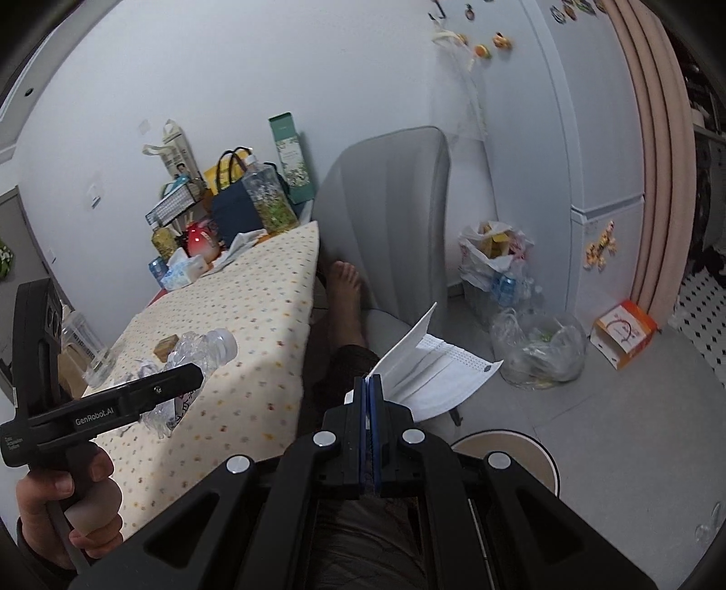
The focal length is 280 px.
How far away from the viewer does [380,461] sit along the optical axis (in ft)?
0.238

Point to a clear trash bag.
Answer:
(537, 347)

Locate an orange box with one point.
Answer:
[623,334]

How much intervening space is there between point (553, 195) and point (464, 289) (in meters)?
0.691

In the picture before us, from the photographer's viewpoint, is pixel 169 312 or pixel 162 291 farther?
pixel 162 291

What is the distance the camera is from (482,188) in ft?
3.461

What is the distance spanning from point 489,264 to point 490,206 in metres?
0.379

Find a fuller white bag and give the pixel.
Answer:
(489, 259)

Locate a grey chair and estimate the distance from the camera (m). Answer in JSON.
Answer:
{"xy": [389, 218], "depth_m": 0.611}

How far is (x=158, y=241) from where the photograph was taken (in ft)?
2.632

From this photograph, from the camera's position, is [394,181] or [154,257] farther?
[154,257]

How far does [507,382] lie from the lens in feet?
3.030

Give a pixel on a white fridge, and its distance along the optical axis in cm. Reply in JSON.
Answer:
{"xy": [566, 136], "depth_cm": 48.6}

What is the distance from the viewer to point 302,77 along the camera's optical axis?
74.9 cm

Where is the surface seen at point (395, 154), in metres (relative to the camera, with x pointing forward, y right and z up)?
(0.527, 0.070, 0.335)

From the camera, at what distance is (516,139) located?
2.301 feet

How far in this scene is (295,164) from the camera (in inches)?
35.04

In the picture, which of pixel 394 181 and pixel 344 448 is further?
pixel 394 181

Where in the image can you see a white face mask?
(430, 368)

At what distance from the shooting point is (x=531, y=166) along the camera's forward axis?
70.6cm

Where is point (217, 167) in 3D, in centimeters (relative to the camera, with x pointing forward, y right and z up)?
(68.6, -44.6, 44.0)

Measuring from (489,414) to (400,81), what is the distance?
127.3 centimetres

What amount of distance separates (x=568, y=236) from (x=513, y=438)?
2.174 feet
